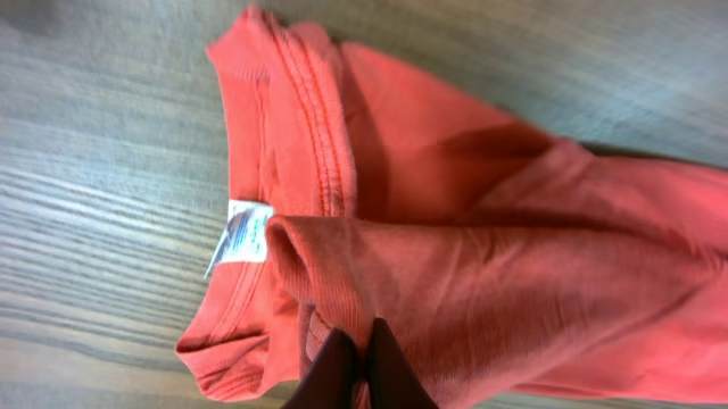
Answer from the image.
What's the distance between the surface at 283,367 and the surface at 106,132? 0.143 metres.
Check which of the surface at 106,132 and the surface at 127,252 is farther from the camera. The surface at 127,252.
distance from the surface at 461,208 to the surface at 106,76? 0.171 metres.
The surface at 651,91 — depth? 0.179 metres.
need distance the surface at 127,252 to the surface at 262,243 0.073 metres.
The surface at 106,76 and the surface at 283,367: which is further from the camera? The surface at 283,367.
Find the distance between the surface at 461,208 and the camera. 0.191 metres.
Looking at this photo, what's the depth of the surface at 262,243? 0.184 metres.
